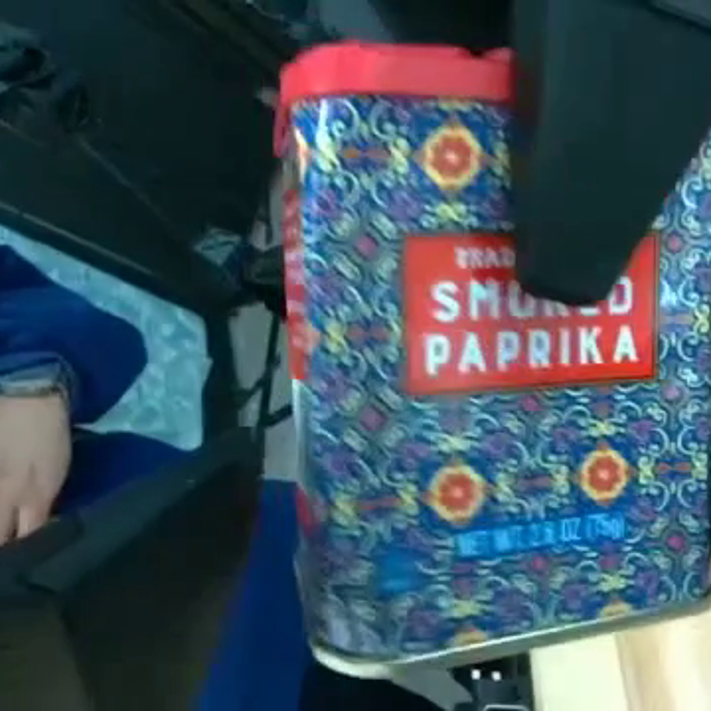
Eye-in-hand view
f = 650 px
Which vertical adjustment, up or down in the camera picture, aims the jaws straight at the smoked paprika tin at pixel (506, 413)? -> up
